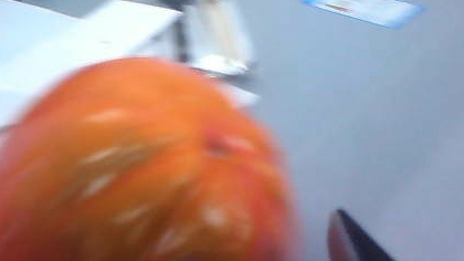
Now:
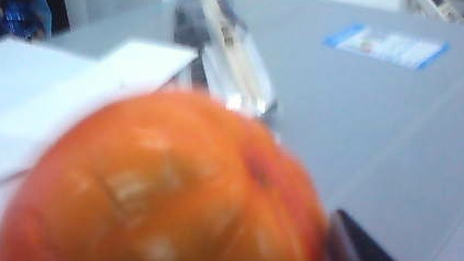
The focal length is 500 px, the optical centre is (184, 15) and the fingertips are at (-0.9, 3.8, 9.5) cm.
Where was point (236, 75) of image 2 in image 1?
[219, 34]
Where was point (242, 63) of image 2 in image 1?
[224, 22]
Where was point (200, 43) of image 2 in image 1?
[184, 1]
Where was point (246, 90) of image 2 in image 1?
[228, 48]
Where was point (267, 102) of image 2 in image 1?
[248, 59]
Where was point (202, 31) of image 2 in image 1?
out of view
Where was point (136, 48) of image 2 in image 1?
[120, 6]
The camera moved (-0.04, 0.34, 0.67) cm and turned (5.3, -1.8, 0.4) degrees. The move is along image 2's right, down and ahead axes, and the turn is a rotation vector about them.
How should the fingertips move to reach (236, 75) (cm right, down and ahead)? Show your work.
In image 1: (219, 34)
Lens distortion: small
With the camera's turn undone = (219, 34) rotated by (-5.3, 1.8, -0.4) degrees = (235, 80)
Parallax in y = 80 − 75 = 5 px, too small to triangulate
Depth by eye ≈ 27.3 cm
Right of the camera = (x − centre x) × depth / focal length = (236 − 184) × 27.3 / 500 = 2.8 cm
Down from the camera = (y − centre y) × depth / focal length = (75 − 15) × 27.3 / 500 = 3.3 cm
From the fingertips = (right, down, depth) − fingertips = (2.8, 3.3, 27.3) − (-0.9, 3.8, 9.5) = (3.7, -0.5, 17.8) cm
If I closed now, would that point be between the fingertips? no
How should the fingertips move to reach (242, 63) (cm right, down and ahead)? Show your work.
In image 1: (224, 22)
Lens distortion: small
With the camera's turn undone = (224, 22) rotated by (-5.3, 1.8, -0.4) degrees = (240, 68)
Parallax in y = 68 − 63 = 5 px, too small to triangulate
Depth by eye ≈ 28.5 cm
Right of the camera = (x − centre x) × depth / focal length = (242 − 184) × 28.5 / 500 = 3.3 cm
Down from the camera = (y − centre y) × depth / focal length = (63 − 15) × 28.5 / 500 = 2.7 cm
From the fingertips = (right, down, depth) − fingertips = (3.3, 2.7, 28.5) − (-0.9, 3.8, 9.5) = (4.2, -1.1, 19.0) cm
If I closed now, would that point be between the fingertips? no
